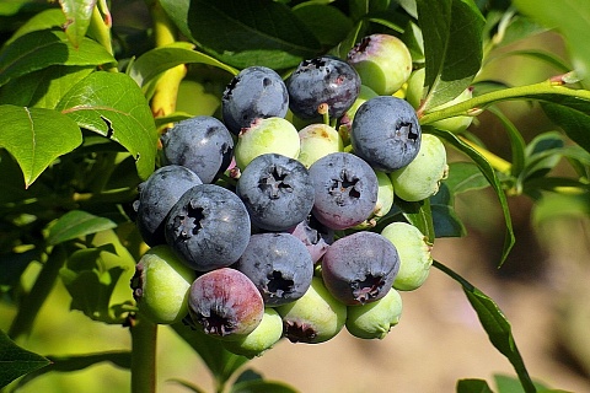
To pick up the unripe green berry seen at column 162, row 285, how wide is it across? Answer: 1.4 centimetres.
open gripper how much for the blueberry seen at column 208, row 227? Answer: 1.6 centimetres.
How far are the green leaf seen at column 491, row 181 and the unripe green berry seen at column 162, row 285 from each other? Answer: 6.9 centimetres.
